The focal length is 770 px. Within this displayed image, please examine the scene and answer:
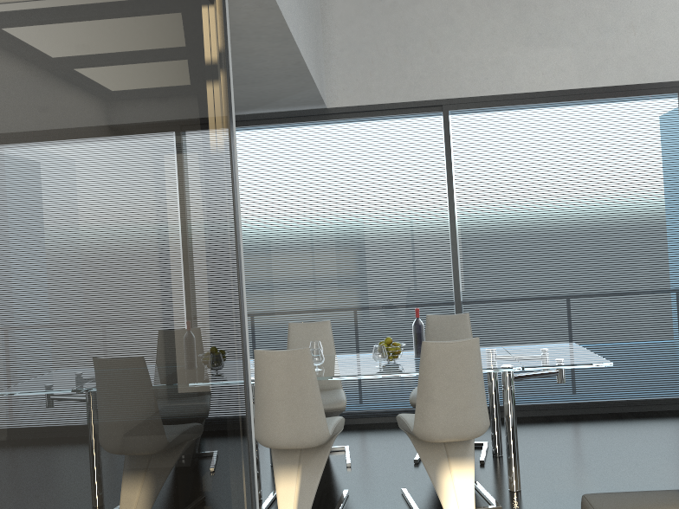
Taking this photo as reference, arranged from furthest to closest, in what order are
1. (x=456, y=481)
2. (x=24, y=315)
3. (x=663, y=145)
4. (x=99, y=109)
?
(x=663, y=145) → (x=456, y=481) → (x=99, y=109) → (x=24, y=315)

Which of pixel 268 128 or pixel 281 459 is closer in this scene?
pixel 281 459

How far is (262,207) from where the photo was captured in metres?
6.61

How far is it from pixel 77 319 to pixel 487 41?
5.53 m

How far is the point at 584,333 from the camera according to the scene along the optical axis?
639 cm

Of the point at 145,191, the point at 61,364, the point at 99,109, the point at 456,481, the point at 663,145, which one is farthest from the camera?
the point at 663,145

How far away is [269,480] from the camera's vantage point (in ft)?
16.5

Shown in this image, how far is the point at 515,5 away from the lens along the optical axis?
21.0ft

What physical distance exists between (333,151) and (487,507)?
3.36 m

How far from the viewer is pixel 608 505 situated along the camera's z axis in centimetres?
231

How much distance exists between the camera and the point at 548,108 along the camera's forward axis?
6.41m

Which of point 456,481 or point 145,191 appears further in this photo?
point 456,481

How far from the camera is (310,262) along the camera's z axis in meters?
6.56

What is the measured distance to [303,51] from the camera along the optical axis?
15.9ft

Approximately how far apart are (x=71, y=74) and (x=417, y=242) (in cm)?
508

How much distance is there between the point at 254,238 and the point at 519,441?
2713 mm

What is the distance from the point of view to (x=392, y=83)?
649 centimetres

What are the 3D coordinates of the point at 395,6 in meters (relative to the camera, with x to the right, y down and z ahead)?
(0.47, -2.10, 6.49)

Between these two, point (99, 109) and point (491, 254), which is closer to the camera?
point (99, 109)

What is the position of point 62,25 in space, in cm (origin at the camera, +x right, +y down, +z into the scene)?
(-57, -47, 157)

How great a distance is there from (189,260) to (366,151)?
4.24m

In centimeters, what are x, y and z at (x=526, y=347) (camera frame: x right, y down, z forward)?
(127, 64, 526)

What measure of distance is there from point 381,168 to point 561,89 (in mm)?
1629
